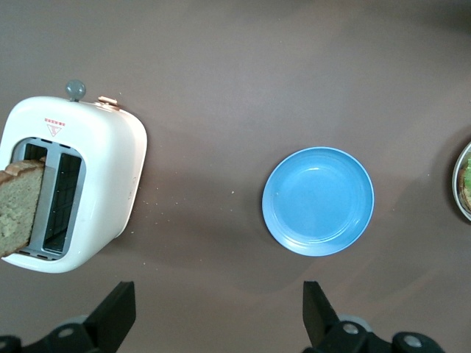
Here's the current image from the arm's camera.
(1) Should the gripper move down or up in the image if it needs to close in on the toaster?
Solution: Up
(2) in this photo, which way does the toast slice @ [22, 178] have to slide to end up at the blue plate @ [318, 200]: right or left?
Solution: Right
(3) What horizontal direction, left or right, takes the blue plate @ [318, 200] to the toaster in this picture?
Solution: Left
(4) Starting from the blue plate @ [318, 200], which way in the image do you go to reach the toaster: up or down?
Solution: Up
(5) which way vertically in the image should the gripper go to back away from the toast slice, down or up?
Solution: Down
(6) Is the blue plate @ [318, 200] closer to the camera than the toast slice? Answer closer if so, farther if not.
Solution: Farther
